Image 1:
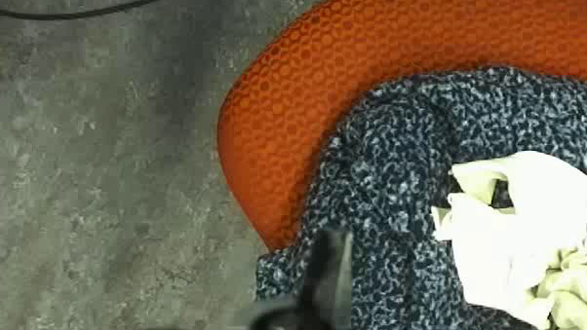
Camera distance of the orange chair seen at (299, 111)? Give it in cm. roughly 81.4 centimetres
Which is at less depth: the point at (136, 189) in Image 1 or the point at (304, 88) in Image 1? the point at (304, 88) in Image 1
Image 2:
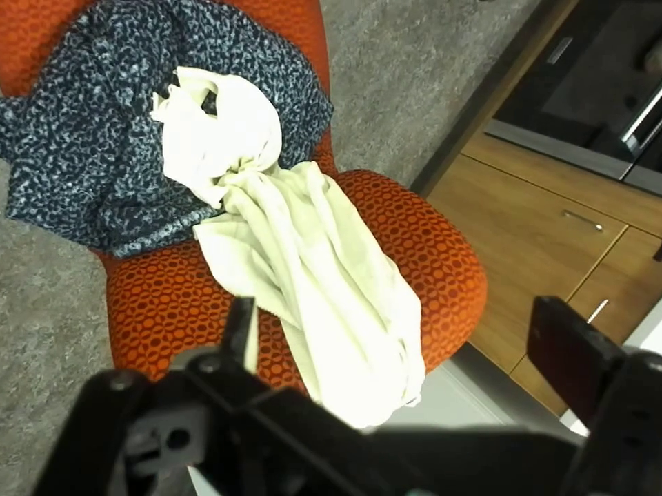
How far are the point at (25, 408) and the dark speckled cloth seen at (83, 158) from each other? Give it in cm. roughly 121.7 centimetres
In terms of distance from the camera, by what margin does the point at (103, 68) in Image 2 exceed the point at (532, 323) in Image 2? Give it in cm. roughly 45.8 centimetres
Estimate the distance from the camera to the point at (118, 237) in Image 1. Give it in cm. roughly 135.3 centimetres
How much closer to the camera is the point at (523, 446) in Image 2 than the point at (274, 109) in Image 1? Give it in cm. 71.9 centimetres
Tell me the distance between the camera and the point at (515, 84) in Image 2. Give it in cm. roughly 157.3 centimetres
